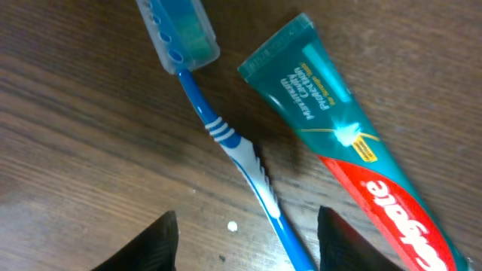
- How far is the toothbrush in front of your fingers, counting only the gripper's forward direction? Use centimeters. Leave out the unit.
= 3.4
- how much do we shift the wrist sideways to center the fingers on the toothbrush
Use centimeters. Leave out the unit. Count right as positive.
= -2.4
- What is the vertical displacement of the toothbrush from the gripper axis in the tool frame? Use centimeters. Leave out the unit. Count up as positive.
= 6.9
